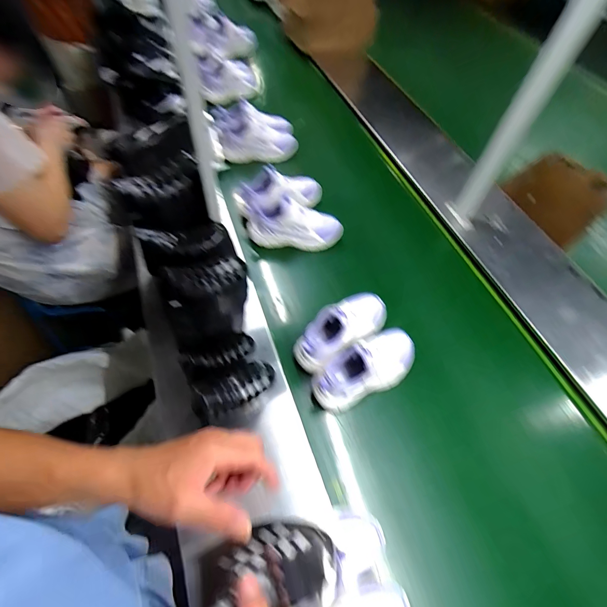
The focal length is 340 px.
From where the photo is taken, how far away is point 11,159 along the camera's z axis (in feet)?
2.258

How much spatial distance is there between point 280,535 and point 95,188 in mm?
1112

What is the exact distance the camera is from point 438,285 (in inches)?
41.95

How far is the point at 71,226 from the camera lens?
94.2 centimetres

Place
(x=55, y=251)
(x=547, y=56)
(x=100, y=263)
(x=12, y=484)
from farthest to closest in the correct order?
(x=100, y=263), (x=55, y=251), (x=547, y=56), (x=12, y=484)

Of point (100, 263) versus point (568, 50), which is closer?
point (568, 50)

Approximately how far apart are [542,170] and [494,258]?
2.944 feet

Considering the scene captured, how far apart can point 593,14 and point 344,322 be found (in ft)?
2.162

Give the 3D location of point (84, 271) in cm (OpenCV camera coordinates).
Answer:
(-61.0, -8.9, 94.3)

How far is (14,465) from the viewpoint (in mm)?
292

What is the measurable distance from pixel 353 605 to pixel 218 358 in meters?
0.403

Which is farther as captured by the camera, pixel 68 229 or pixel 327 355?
pixel 68 229

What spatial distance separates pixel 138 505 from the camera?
29.8 cm

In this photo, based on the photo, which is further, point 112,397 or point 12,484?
point 112,397

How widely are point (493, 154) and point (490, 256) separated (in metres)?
0.279

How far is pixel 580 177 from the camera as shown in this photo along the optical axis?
1479 mm

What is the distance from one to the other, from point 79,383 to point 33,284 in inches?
13.46

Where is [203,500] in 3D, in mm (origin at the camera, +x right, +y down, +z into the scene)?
(-86, 169, 290)

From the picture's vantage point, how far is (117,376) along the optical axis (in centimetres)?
108.2

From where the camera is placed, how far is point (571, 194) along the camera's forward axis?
1.512 m

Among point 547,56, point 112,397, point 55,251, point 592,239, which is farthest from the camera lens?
point 592,239

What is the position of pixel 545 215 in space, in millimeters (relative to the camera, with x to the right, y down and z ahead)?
(1131, -413, 1579)

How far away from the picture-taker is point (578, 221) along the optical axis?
1554mm
